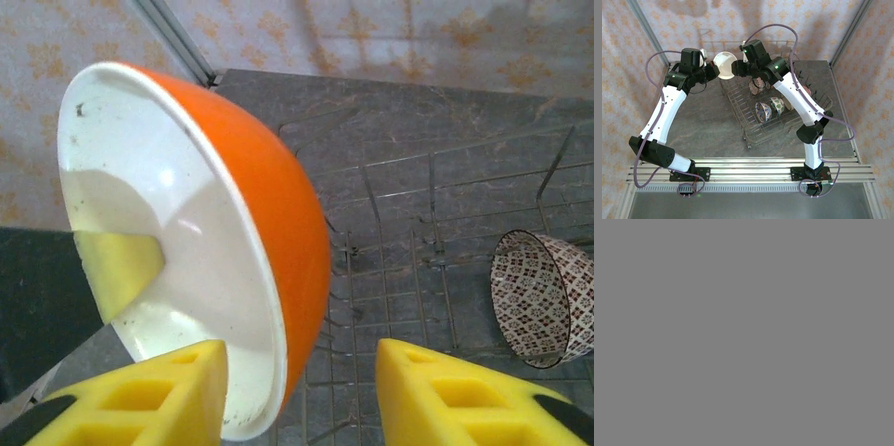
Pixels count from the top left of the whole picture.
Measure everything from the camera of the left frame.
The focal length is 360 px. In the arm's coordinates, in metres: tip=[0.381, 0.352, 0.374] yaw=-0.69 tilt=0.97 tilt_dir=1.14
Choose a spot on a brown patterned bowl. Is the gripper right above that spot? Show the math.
Brown patterned bowl: pixel (538, 297)
Where the gripper would land: (302, 356)
Error right in the picture ≈ 0.131 m
Error up in the picture ≈ 0.081 m
Picture right, in the arm's axes = (cos(yaw), sin(yaw)) = (cos(-0.69), sin(-0.69)) = (0.771, -0.637)
Picture up, in the arm's axes = (-sin(yaw), cos(yaw)) = (0.637, 0.771)
Move = error right × picture right + error up × picture up = 0.131 × (0.771, -0.637) + 0.081 × (0.637, 0.771) = (0.153, -0.021) m
Target = tip + move = (0.381, 0.352) + (0.153, -0.021) = (0.534, 0.331) m
Length of the move = √(0.153² + (-0.021)²) = 0.154 m
Lined up (within 0.02 m)? 0.154 ≥ 0.02, so no
